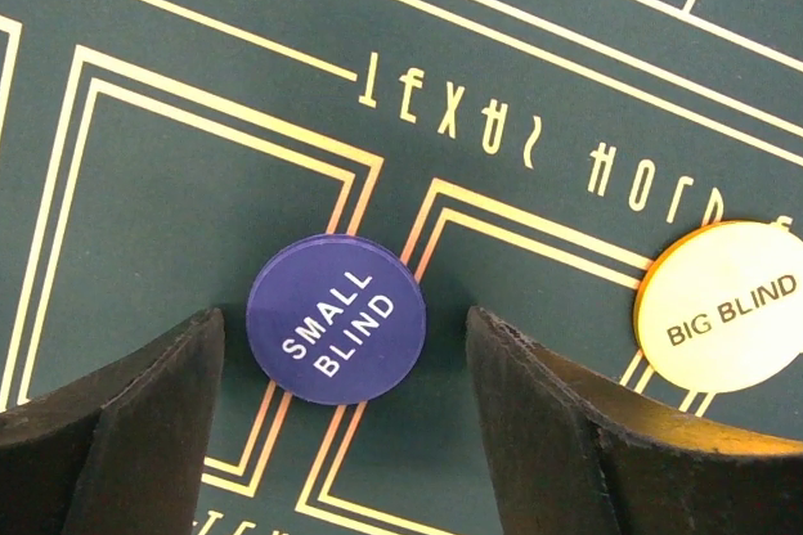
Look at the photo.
Sliding the purple disc @ (x=336, y=304) toward the yellow button @ (x=730, y=291)? Push it right or left, as the camera sees it?
=> right
Which way should a virtual pan shift the view, right or left, so that the yellow button @ (x=730, y=291) drifts toward the centre?
=> right
